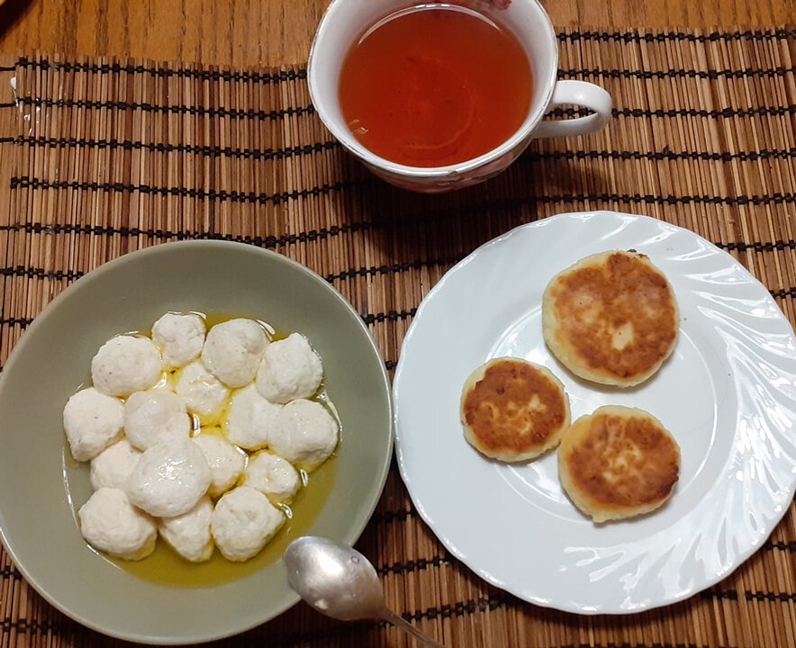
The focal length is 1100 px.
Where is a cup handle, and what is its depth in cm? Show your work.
Location: (579, 99)
Endpoints: (533, 133), (608, 94)
Apparent size = √((608 − 533)² + (133 − 94)²) = 85 px
True size ≈ 3.8 cm
Depth = focal length × true size ÷ apparent size = 1100 × 3.8 ÷ 85 = 49.2 cm
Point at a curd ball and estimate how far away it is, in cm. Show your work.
Location: (169, 478)
Endpoints: (135, 505), (201, 451)
Apparent size = √((201 − 135)² + (505 − 451)²) = 85 px
True size ≈ 3.9 cm
Depth = focal length × true size ÷ apparent size = 1100 × 3.9 ÷ 85 = 50.5 cm
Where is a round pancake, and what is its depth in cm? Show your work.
Location: (610, 318)
Endpoints: (546, 292), (673, 343)
Apparent size = √((673 − 546)² + (343 − 292)²) = 137 px
True size ≈ 6.6 cm
Depth = focal length × true size ÷ apparent size = 1100 × 6.6 ÷ 137 = 53.0 cm
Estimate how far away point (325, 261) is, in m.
0.561
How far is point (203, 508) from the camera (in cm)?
51.2
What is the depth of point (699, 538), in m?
0.511
